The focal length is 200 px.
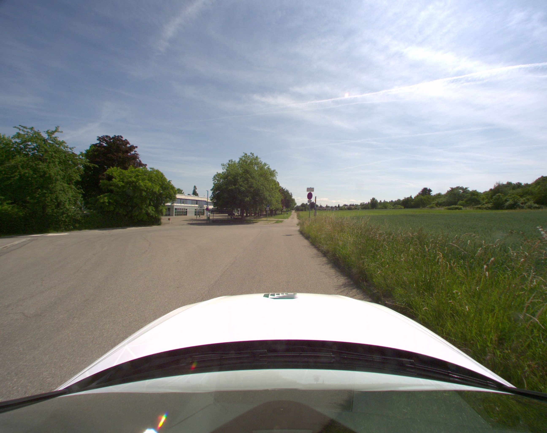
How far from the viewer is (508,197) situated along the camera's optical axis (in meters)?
58.4

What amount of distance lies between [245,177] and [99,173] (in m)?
25.7

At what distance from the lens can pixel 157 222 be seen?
1324 inches

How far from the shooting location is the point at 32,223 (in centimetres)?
2337

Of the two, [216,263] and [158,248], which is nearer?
[216,263]

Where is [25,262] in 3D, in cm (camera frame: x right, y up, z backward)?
(-927, -172, -753)

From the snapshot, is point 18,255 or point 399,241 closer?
point 399,241

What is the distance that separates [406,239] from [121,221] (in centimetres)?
3561

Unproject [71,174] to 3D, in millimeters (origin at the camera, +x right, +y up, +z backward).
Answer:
(-24734, 4797, -24601)

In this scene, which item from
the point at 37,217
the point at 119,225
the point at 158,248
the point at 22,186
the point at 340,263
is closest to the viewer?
the point at 340,263

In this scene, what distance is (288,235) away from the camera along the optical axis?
14677mm

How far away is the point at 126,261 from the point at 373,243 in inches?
311

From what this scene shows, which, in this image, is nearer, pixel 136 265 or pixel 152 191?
pixel 136 265

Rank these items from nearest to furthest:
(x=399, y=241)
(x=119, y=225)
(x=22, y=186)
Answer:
(x=399, y=241) → (x=22, y=186) → (x=119, y=225)

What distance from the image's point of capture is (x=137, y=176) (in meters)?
29.0

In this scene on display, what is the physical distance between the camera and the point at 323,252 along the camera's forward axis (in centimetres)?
787

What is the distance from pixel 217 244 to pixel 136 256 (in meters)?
3.90

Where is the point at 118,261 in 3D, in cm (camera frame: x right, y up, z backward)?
(-550, -159, -711)

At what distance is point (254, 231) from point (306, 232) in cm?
797

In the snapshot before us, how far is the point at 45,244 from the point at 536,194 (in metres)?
91.9

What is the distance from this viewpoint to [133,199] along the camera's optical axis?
29163 millimetres

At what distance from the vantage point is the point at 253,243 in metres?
11.3

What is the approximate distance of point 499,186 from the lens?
6500cm
